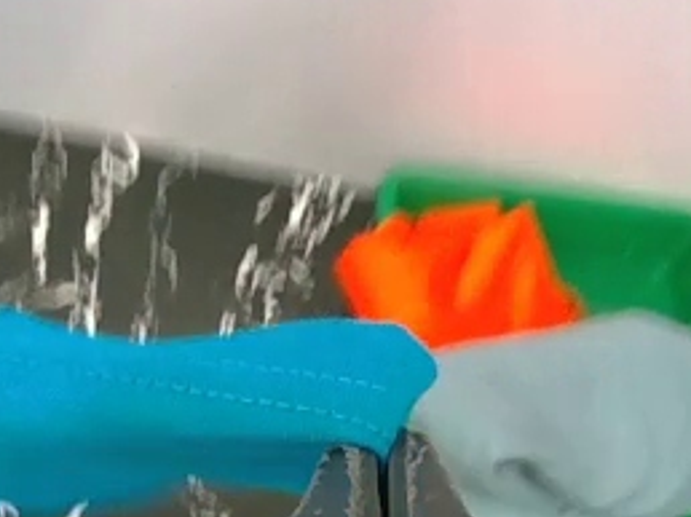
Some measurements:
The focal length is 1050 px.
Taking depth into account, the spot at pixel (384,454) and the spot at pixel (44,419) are 45 millimetres apart.
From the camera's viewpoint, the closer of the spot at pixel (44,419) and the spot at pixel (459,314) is the spot at pixel (44,419).
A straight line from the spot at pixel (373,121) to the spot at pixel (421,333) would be 167 millimetres long.
